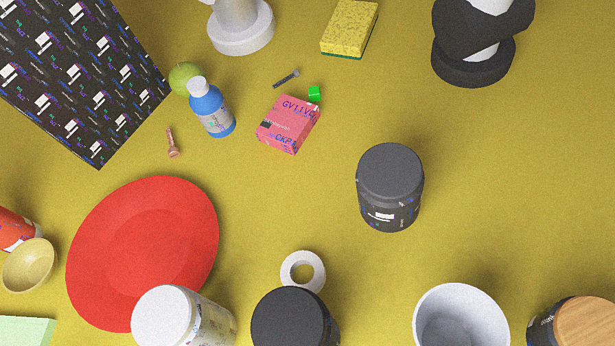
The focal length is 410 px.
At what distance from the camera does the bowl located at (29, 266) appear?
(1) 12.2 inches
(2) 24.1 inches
2
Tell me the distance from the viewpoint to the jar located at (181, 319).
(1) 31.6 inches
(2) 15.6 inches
2
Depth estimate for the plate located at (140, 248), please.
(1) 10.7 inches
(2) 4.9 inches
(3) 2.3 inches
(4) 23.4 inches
4
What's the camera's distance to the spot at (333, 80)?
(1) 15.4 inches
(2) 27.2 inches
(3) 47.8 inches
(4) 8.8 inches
2
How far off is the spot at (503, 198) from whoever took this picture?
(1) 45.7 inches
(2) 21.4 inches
2
